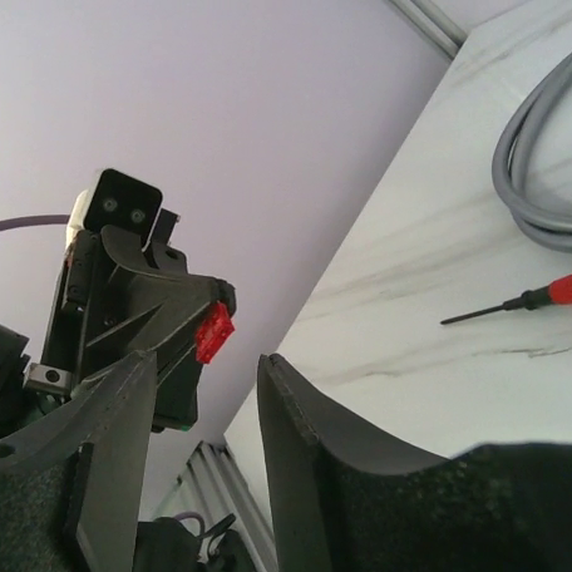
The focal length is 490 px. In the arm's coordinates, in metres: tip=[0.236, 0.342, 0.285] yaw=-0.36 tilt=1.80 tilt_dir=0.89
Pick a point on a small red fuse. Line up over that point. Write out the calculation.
Small red fuse: pixel (216, 329)
Going straight down, the gripper lands: right of the picture
Gap right in the picture: about 0.007 m, after correcting for the viewing angle (in raw pixels, the point is left of the landing spot)
Gap up in the picture: about 0.012 m
Picture right, in the arm's axes = (cos(yaw), sin(yaw)) = (cos(-0.36), sin(-0.36)) = (0.936, -0.352)
Picture up, in the arm's axes = (-sin(yaw), cos(yaw)) = (0.352, 0.936)
Move = gap right * picture right + gap up * picture up = 0.007 * (0.936, -0.352) + 0.012 * (0.352, 0.936) = (0.011, 0.009) m
New position = tip + move = (0.236, 0.342) + (0.011, 0.009) = (0.247, 0.351) m
Length of the move = sqrt(0.011^2 + 0.009^2) = 0.014 m
Lined up before moving (within 0.02 m)? 0.014 < 0.02, so yes
